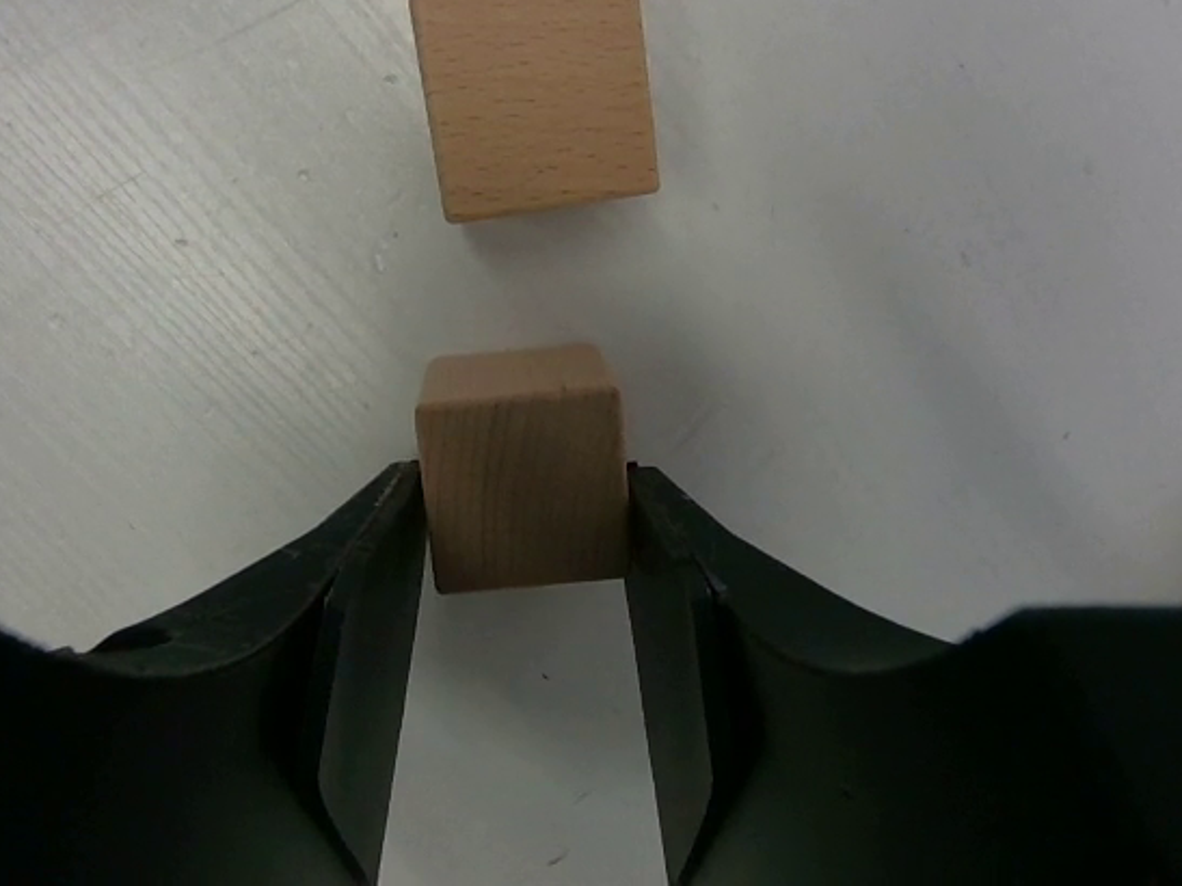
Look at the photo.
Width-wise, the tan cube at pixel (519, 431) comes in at 0.030 metres.
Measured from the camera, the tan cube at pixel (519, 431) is 0.127 metres away.
